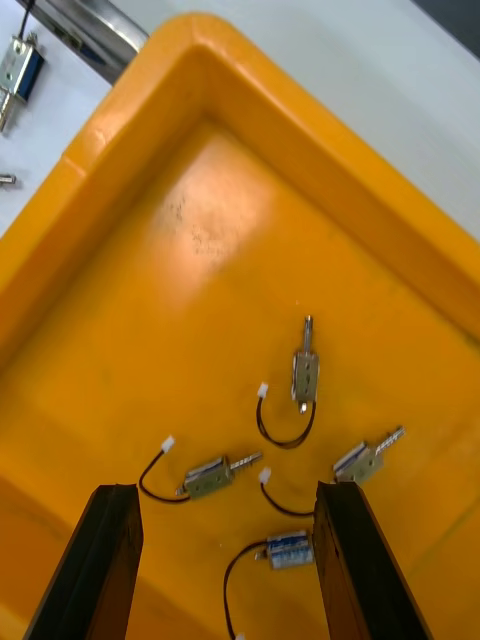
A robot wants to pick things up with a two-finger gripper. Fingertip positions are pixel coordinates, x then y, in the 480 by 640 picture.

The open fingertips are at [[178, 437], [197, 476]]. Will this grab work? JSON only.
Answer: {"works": false, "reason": "finger_hits_object"}

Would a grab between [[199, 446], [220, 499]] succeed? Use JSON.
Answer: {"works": true}

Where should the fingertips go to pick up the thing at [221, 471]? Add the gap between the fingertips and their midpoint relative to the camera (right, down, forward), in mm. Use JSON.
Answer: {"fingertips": [[210, 443], [235, 491]], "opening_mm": 37, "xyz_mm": [-5, 104, 258]}

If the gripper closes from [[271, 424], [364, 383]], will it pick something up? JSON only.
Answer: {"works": false, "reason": "slips"}

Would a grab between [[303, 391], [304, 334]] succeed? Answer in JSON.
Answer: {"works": false, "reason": "too_narrow"}

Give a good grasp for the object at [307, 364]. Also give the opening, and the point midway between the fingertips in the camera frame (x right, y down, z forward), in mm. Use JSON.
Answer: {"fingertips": [[275, 362], [332, 363]], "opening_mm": 37, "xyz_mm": [48, 34, 254]}

